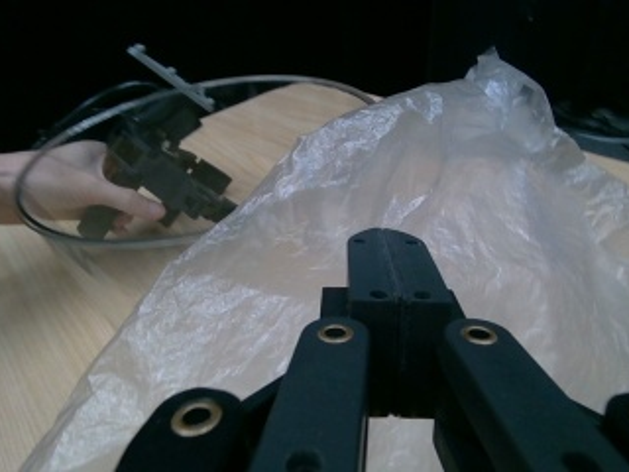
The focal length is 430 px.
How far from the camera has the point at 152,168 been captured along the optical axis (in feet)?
1.140

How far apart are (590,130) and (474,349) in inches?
84.94

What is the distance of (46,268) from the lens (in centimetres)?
40.7

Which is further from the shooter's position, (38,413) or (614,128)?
(614,128)

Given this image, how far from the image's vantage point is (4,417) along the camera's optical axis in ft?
0.943

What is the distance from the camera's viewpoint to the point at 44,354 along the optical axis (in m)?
0.325

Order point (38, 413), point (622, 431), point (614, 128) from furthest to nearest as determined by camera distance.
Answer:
point (614, 128) → point (38, 413) → point (622, 431)

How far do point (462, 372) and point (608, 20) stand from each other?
210.1cm

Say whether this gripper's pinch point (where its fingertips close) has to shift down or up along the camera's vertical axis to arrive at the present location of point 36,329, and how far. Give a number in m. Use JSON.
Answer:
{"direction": "down", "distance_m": 0.066}

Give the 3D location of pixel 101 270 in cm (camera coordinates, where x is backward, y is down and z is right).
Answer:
(-39.5, 3.1, -19.0)

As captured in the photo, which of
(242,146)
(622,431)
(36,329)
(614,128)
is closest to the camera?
(622,431)

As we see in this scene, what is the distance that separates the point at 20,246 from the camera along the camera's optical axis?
1.448 feet

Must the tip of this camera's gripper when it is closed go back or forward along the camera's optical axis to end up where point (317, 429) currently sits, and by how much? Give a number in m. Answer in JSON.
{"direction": "back", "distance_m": 0.060}

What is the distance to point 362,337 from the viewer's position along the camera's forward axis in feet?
0.233

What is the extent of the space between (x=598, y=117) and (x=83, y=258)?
2.143 meters

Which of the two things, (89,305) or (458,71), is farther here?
(458,71)

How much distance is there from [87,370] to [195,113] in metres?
0.208

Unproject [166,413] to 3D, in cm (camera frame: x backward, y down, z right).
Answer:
(-5.8, 2.4, -2.0)

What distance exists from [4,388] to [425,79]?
60.99 inches

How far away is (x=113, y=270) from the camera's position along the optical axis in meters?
0.393

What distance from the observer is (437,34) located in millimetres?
1439

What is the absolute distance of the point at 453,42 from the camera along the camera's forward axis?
4.683 feet

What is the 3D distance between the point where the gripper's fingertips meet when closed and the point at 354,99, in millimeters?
588

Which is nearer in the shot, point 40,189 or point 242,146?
point 40,189

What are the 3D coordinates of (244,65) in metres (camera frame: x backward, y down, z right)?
(-1.341, -0.528, -0.213)

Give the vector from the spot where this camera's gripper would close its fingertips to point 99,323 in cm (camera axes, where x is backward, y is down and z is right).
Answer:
(-23.1, 6.1, -18.3)

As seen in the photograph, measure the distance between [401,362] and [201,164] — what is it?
0.393 m
